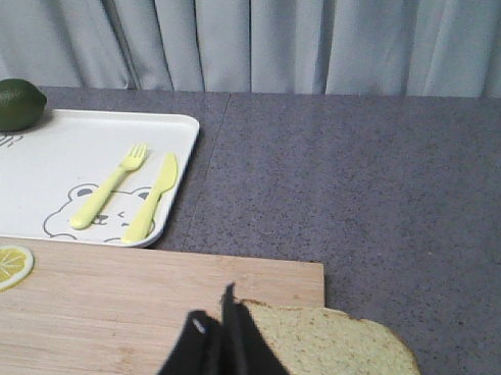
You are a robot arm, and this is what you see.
How far above or below the gripper's pointing line is the bread at x=352, y=366 in the wrist camera image in cm? Reply in plain English.
=> Seen from the wrist camera, the bread at x=352, y=366 sits off the gripper axis vertically, at 14.4 cm down.
What left-right shift would put the TCP in line with the bread at x=352, y=366 in cm? Reply in plain English.
=> Laterally, the bread at x=352, y=366 lies away from the gripper tips by 9.0 cm right.
